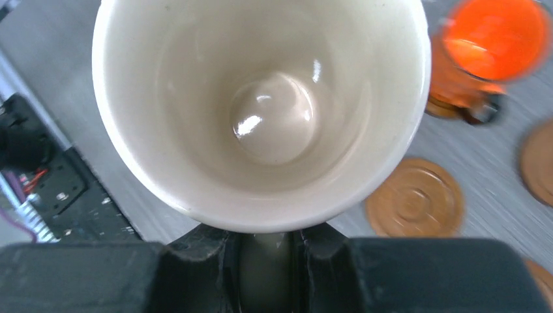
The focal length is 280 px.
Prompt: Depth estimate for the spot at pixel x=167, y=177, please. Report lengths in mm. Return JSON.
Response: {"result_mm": 80}

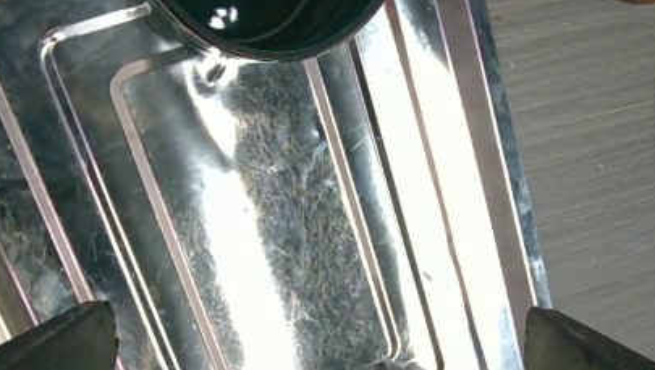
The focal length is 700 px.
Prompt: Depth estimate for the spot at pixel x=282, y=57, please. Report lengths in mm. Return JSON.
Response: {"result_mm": 231}

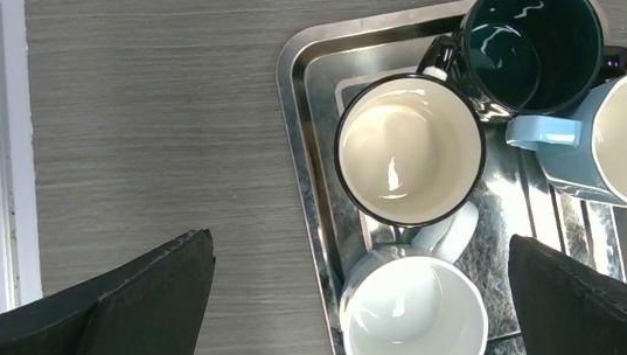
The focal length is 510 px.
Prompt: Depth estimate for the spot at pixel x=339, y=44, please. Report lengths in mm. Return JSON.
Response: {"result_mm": 381}

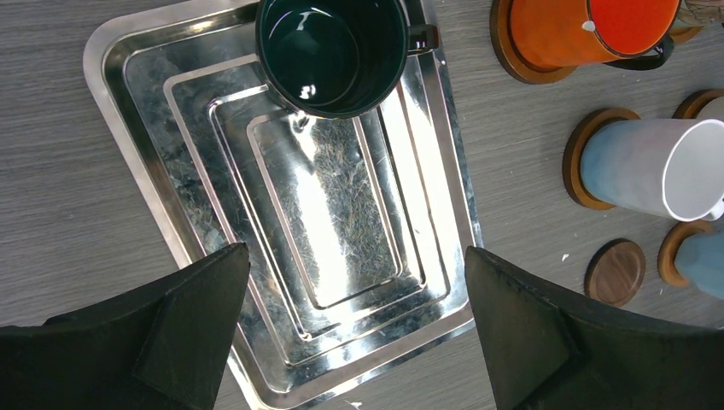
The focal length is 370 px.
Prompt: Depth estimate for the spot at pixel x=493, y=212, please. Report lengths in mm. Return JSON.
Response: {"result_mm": 373}

